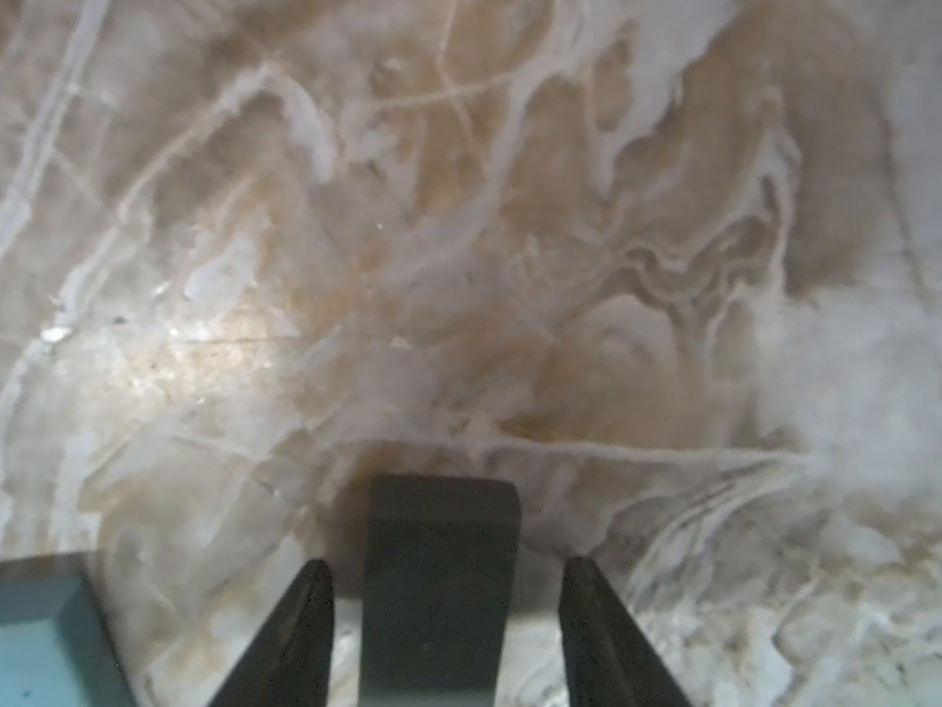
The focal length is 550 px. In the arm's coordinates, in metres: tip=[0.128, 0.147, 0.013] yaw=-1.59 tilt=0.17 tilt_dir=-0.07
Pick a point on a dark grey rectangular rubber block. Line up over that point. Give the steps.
Dark grey rectangular rubber block: at (442, 521)
Where the gripper would land: (454, 590)
Offset right in the image ≈ -0.002 m
Offset up in the image ≈ 0.016 m
Image right, in the arm's axes = (cos(yaw), sin(yaw)) = (cos(-1.59), sin(-1.59)) = (-0.019, -1.000)
Image up, in the arm's axes = (-sin(yaw), cos(yaw)) = (1.000, -0.019)
Move = offset right · image right + offset up · image up = -0.002 · (-0.019, -1.000) + 0.016 · (1.000, -0.019) = (0.016, 0.002) m
Target = tip + move = (0.128, 0.147) + (0.016, 0.002) = (0.144, 0.149) m
Length of the move = √(0.016² + 0.002²) = 0.016 m
Lined up before moving (within 0.02 m)? 0.016 < 0.02, so yes
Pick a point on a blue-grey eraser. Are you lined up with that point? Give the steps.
Blue-grey eraser: at (10, 643)
Where the gripper would land: (454, 590)
Offset right in the image ≈ -0.072 m
Offset up in the image ≈ -0.002 m
Image right, in the arm's axes = (cos(yaw), sin(yaw)) = (cos(-1.59), sin(-1.59)) = (-0.019, -1.000)
Image up, in the arm's axes = (-sin(yaw), cos(yaw)) = (1.000, -0.019)
Move = offset right · image right + offset up · image up = -0.072 · (-0.019, -1.000) + (-0.002) · (1.000, -0.019) = (-0.001, 0.072) m
Target = tip + move = (0.128, 0.147) + (-0.001, 0.072) = (0.127, 0.219) m
Length of the move = √((-0.001)² + 0.072²) = 0.072 m
Lined up (within 0.02 m)? 0.072 ≥ 0.02, so no
